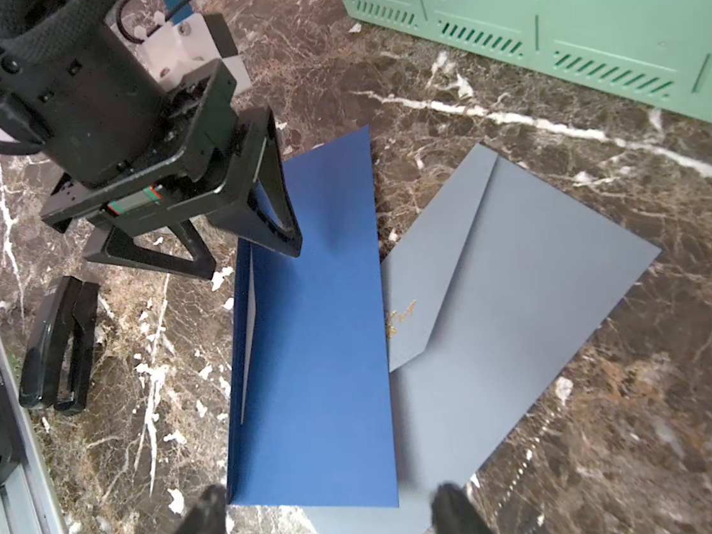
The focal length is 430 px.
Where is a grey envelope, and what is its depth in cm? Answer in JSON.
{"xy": [528, 280], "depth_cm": 22.9}
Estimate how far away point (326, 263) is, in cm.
28.2
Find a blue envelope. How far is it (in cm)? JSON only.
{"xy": [316, 359], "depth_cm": 26.3}
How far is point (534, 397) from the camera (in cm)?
21.1
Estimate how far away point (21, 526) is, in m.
0.336
